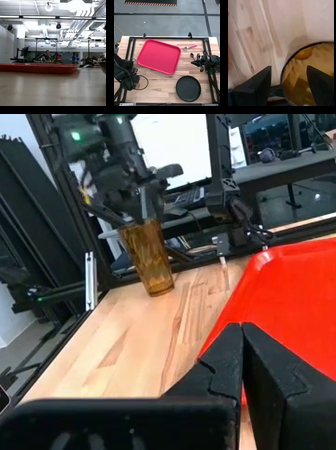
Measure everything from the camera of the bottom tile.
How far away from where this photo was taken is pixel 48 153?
716 millimetres

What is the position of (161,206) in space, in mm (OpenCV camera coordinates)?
(-11, -149, 609)

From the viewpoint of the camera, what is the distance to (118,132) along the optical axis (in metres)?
0.557

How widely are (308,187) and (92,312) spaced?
3.595 metres

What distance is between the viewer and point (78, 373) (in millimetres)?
489

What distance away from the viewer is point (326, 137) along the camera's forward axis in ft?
7.733

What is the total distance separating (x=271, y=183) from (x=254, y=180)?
65mm

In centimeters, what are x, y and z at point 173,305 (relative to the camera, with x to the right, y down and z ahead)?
(1.4, 4.5, 60.8)

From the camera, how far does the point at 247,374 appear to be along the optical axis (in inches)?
3.42

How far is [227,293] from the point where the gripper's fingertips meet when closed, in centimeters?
47.4

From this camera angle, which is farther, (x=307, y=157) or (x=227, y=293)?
(x=307, y=157)

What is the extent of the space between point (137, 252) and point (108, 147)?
20.8 centimetres

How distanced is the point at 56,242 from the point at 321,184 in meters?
3.003

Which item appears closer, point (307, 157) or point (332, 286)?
point (332, 286)

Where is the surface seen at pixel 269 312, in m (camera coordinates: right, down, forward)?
(0.159, 0.048, 0.460)

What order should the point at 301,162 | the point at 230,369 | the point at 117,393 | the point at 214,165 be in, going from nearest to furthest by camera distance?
the point at 230,369 → the point at 117,393 → the point at 214,165 → the point at 301,162

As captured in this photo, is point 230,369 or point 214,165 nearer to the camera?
point 230,369

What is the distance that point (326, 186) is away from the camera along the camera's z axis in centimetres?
335.8

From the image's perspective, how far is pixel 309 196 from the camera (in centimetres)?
342.9

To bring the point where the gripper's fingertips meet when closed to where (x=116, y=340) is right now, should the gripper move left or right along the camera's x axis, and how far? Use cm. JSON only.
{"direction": "left", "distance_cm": 11.5}

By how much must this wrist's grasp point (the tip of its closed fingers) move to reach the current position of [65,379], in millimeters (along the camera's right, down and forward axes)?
(-179, 129, 380)

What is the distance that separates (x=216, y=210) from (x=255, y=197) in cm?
43.0

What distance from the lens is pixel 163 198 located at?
0.603 m

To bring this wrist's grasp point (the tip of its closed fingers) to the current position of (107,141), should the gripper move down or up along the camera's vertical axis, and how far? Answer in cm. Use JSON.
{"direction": "up", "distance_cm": 27.1}

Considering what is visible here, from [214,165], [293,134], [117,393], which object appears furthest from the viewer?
[293,134]

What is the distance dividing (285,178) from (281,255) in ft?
1.675

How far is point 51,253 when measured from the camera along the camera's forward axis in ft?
9.734
